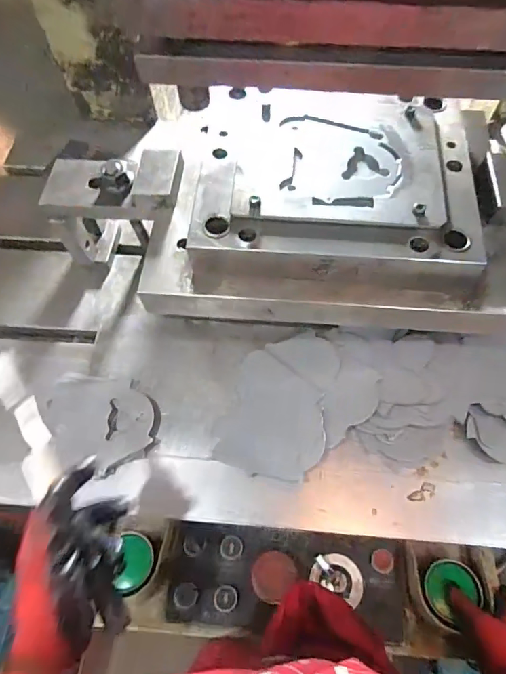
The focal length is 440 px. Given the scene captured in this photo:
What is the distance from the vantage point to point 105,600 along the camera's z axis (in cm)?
37.6

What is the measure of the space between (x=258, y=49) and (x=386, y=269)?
257 millimetres

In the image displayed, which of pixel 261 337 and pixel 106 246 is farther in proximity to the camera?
pixel 106 246

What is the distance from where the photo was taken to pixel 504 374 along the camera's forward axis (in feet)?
1.80

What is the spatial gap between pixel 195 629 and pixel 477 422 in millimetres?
436

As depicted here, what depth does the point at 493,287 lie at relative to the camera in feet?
1.65

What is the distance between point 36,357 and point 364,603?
54.5 centimetres

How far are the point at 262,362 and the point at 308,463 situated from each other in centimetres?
15.0

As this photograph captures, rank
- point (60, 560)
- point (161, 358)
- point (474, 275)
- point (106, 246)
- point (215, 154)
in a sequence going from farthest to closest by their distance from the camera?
point (106, 246), point (161, 358), point (215, 154), point (474, 275), point (60, 560)

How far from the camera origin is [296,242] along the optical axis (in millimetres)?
476

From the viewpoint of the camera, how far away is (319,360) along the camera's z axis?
583 mm

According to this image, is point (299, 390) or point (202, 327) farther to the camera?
point (202, 327)

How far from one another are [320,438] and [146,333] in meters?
0.29

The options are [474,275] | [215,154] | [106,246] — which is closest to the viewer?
[474,275]

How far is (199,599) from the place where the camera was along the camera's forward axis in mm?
560

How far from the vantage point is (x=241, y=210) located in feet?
1.62

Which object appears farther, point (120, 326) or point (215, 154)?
point (120, 326)

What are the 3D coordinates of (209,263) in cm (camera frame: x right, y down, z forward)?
(-4.9, -8.4, 50.7)

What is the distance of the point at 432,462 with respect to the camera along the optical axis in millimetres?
557

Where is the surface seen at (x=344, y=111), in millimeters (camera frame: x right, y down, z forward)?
(115, -282, 552)

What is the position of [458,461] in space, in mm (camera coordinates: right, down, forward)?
(261, 158, 550)

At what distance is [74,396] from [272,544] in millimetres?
330

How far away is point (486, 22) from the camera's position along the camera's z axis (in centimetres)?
26.8
